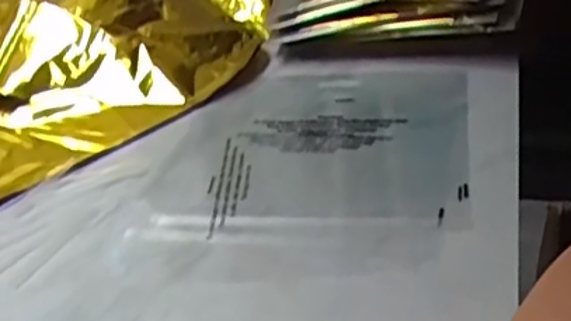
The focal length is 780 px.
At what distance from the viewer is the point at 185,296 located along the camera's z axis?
446 millimetres

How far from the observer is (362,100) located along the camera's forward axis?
1.984 ft

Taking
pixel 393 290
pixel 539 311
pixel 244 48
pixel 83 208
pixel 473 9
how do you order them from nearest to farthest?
pixel 539 311 → pixel 393 290 → pixel 83 208 → pixel 473 9 → pixel 244 48

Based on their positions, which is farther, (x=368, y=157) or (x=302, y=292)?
(x=368, y=157)

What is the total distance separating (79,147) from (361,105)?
0.219m

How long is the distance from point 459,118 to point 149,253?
24.6cm

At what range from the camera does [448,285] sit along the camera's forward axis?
418 mm

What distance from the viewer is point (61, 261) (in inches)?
19.01

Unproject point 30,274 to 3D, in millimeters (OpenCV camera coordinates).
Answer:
(-154, 69, 475)

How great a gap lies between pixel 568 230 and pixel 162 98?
53.1 centimetres

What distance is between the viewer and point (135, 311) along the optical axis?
17.41 inches

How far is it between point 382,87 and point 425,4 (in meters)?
0.077

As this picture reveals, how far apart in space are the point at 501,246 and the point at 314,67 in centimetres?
27.7

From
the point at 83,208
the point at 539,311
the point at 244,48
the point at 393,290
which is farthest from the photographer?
the point at 244,48

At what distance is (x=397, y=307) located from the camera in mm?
409

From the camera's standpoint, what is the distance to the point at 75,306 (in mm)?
452

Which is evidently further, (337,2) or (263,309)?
(337,2)

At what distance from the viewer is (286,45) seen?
692mm

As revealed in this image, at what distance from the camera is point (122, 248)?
19.28 inches

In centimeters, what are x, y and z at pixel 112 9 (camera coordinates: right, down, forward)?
(-15.5, -13.6, 71.1)

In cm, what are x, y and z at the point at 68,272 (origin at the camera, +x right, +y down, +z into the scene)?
(-13.1, 6.8, 47.4)

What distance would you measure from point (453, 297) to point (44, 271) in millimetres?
245

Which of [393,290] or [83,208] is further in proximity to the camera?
[83,208]
